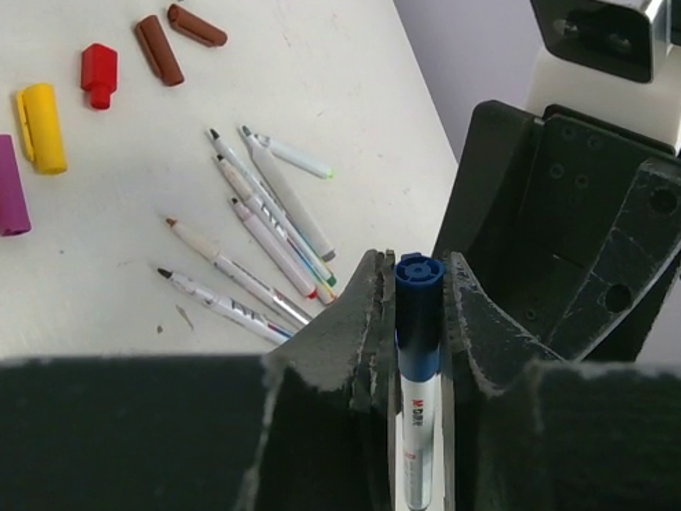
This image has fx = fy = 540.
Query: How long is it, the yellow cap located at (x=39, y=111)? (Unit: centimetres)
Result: 4.1 cm
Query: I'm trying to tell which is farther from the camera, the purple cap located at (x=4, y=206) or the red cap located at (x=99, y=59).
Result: The red cap
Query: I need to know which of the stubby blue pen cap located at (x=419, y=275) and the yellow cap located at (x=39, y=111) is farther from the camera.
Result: The yellow cap
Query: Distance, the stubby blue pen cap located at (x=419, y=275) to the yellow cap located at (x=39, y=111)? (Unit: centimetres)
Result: 21.3 cm
